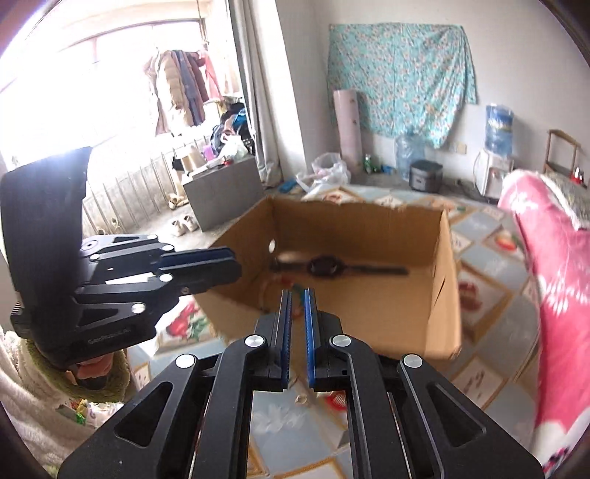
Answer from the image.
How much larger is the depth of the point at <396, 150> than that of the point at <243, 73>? 0.32 m
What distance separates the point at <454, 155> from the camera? 1.54 m
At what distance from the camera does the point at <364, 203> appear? 0.32 m
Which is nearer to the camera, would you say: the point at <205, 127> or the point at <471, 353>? the point at <471, 353>
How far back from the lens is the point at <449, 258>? 0.18 m
